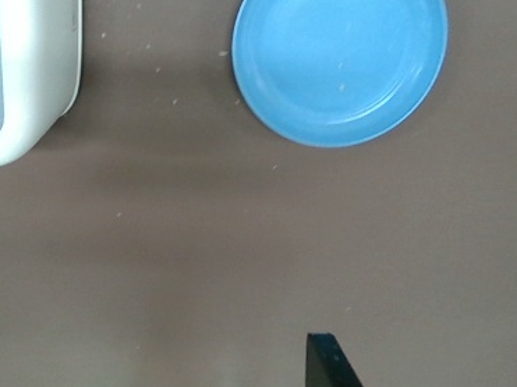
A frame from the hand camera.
Depth aside, aligning with the blue plate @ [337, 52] needs a move of 159mm right and 116mm up.
